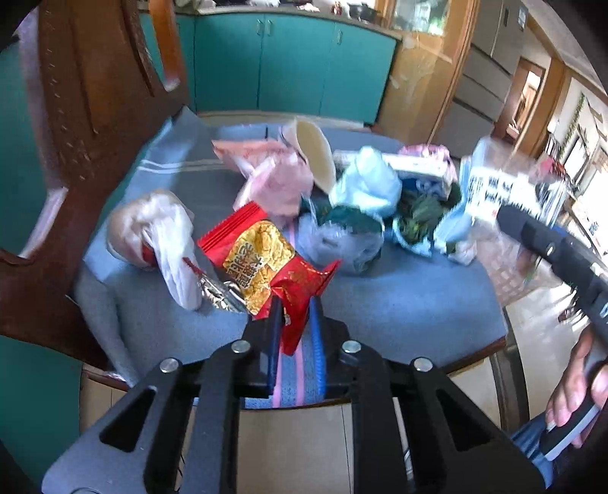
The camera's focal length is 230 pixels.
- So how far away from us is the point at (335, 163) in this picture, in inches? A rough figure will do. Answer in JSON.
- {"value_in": 10}
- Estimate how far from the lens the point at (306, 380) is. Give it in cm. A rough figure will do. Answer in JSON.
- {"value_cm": 13}
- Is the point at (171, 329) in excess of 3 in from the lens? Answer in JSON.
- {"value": true}
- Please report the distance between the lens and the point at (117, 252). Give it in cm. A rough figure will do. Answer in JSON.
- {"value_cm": 15}
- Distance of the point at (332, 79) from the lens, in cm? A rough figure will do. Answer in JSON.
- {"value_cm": 123}
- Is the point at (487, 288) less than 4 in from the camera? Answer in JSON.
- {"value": false}
